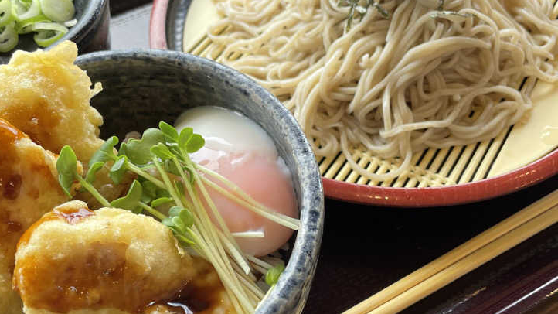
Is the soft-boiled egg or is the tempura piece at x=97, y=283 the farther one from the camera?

The soft-boiled egg is more distant.

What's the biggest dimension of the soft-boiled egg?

Roughly 5.2 centimetres at its longest.

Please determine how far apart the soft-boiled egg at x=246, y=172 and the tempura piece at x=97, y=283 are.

Roughly 7.4 centimetres in a straight line.

